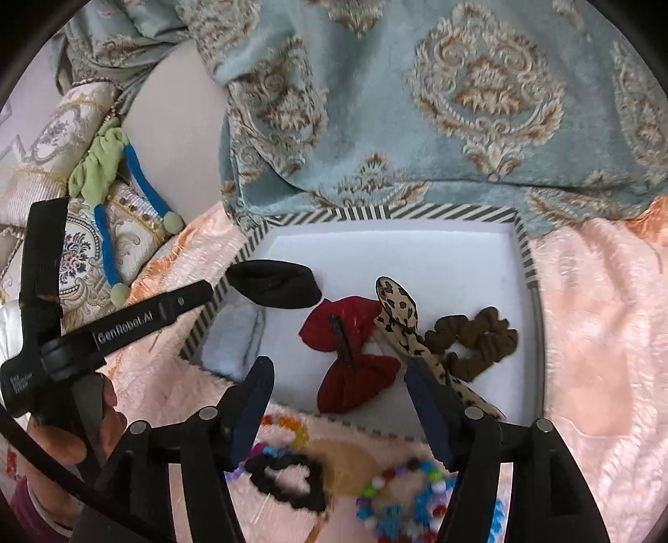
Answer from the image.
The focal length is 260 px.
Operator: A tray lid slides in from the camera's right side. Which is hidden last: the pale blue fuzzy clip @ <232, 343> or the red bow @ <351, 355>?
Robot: The pale blue fuzzy clip
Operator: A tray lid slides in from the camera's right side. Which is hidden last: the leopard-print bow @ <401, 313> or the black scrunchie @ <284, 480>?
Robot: The black scrunchie
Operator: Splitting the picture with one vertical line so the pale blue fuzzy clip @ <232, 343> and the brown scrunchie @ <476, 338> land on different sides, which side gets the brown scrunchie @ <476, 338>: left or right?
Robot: Right
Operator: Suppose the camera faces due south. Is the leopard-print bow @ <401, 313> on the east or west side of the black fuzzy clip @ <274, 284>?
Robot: West
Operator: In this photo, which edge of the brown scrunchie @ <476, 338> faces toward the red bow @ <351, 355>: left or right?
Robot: Left
